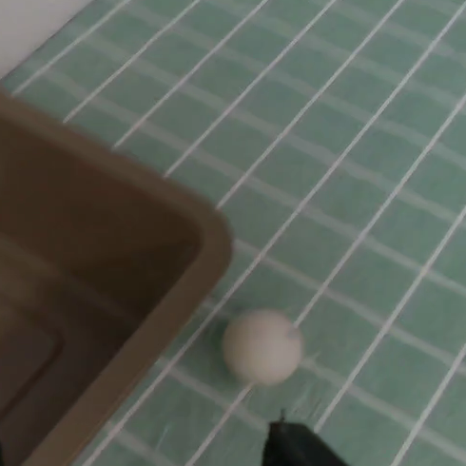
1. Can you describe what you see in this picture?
A small pale round ball sits on a green surface with a grid of white lines, next to the corner of a brown tray, with a dark object at the bottom edge.
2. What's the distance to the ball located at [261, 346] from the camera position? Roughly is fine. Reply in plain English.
I'd say 0.43 metres.
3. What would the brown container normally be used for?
It is normally used for holding or carrying things.
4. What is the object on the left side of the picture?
A brown plastic tray or bin
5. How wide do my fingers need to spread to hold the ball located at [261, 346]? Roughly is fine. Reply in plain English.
I'd say 0.04 metres.
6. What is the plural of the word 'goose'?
Geese
